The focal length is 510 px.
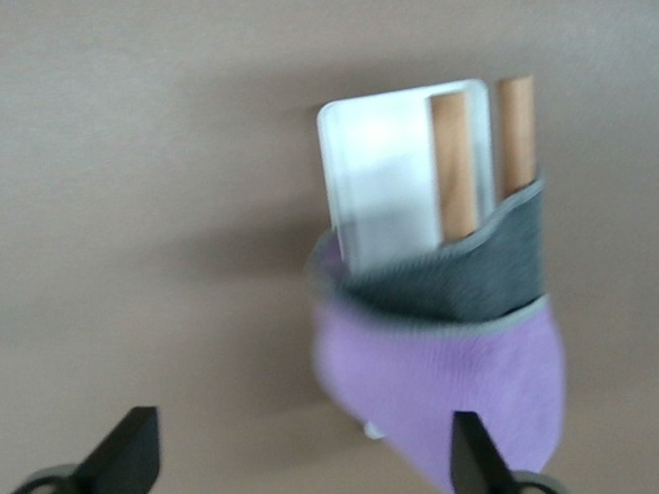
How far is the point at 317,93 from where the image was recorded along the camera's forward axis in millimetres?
309

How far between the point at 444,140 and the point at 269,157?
0.15 metres

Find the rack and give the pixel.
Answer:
(380, 178)

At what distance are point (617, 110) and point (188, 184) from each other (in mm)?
287

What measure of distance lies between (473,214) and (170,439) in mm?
275

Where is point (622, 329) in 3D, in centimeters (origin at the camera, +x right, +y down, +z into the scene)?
(22.6, 6.4, 38.3)

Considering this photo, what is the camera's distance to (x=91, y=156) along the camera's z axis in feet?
0.99

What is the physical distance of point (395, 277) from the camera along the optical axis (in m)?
0.21

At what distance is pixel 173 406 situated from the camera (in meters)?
0.35

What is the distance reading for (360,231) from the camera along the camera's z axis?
13.13 inches

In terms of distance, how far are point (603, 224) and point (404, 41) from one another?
192 millimetres

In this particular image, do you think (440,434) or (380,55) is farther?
(380,55)

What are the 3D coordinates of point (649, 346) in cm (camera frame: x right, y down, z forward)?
(25.2, 7.8, 39.1)

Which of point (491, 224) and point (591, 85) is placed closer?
point (491, 224)

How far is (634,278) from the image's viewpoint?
0.37 meters

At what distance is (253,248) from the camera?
331mm

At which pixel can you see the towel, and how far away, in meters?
(465, 375), 0.218 meters

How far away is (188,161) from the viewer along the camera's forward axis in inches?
12.24

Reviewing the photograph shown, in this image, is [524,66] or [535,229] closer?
[535,229]
